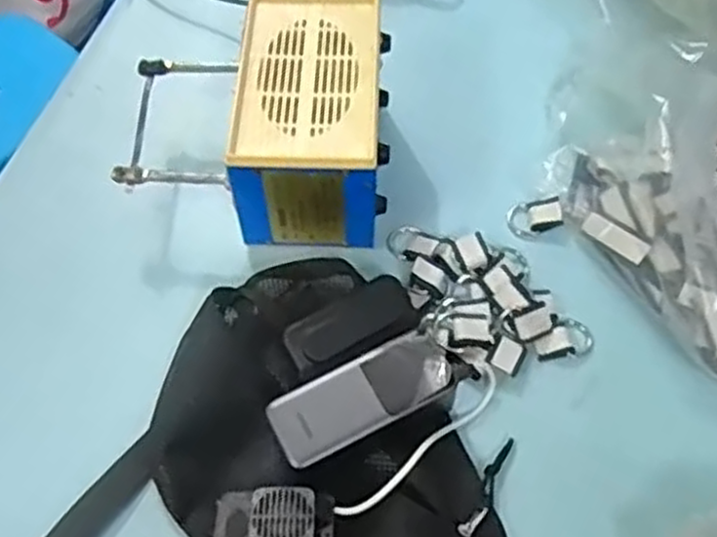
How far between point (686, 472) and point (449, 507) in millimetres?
170

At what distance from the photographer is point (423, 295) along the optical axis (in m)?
0.61

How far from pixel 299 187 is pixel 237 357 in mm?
137

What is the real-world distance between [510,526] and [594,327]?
176 millimetres

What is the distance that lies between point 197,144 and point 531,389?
38.2cm

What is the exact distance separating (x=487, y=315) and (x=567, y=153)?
0.574ft

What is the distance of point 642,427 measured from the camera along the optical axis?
561 mm

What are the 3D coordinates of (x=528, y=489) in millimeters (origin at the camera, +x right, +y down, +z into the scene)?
(119, 156, 541)

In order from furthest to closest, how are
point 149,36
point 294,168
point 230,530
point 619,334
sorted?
point 149,36, point 619,334, point 294,168, point 230,530

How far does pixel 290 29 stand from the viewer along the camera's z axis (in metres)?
0.61

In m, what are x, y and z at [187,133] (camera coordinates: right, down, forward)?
(-0.161, -0.128, 0.709)

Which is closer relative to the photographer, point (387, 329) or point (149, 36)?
point (387, 329)

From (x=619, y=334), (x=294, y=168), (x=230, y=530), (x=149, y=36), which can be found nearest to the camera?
(x=230, y=530)

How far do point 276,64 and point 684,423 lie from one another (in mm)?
409

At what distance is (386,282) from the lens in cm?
59.7

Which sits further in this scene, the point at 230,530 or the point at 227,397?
the point at 227,397

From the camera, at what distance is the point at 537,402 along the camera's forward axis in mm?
573

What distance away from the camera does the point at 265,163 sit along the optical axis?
53.6 cm

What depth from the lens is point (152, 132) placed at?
67.0 centimetres

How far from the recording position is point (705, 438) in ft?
1.83

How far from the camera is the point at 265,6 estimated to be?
2.035 ft

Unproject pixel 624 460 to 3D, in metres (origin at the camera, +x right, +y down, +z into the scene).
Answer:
(0.188, 0.136, 0.546)

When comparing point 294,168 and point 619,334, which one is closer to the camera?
point 294,168
